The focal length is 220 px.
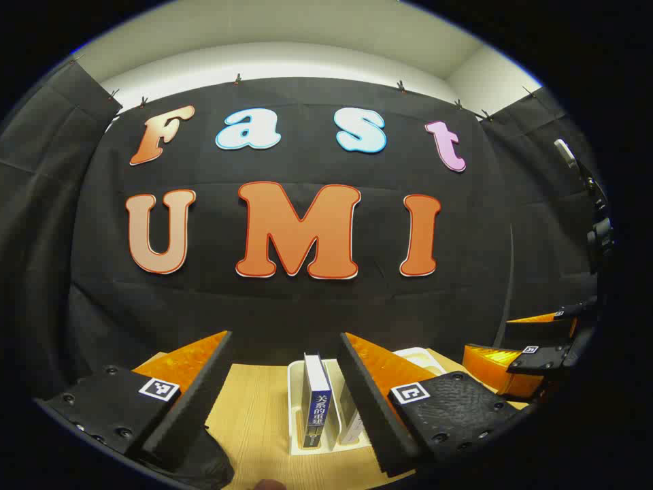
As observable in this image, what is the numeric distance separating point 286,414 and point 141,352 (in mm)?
724

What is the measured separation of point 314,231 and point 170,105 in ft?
3.103

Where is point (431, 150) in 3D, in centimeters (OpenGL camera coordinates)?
(46.7, 44.5, -77.1)

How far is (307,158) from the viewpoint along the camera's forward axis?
2.261ft

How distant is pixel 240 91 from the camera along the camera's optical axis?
66.1cm

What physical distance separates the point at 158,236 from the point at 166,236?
41 mm

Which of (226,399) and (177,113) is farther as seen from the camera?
(177,113)

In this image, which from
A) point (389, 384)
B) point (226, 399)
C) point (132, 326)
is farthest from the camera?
point (132, 326)

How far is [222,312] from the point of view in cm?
64.8

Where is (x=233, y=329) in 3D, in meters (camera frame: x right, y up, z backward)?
(-0.314, -0.340, -0.658)

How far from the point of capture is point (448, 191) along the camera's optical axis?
2.541 feet

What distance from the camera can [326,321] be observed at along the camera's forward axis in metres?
0.711

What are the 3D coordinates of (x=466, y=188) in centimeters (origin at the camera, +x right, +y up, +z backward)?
(63.8, 28.0, -79.2)

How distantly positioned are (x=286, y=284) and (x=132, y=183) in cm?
76.4

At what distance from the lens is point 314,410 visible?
25.3cm

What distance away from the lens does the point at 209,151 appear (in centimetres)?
63.6

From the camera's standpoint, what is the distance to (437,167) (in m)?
0.772

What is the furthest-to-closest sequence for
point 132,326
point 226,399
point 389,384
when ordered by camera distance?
point 132,326 > point 226,399 > point 389,384

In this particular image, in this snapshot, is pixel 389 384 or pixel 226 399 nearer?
pixel 389 384

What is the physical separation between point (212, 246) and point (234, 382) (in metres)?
0.535

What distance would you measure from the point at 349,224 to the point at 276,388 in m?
0.650

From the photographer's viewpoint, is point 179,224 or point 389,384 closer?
point 389,384

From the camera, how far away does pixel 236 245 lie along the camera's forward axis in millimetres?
647
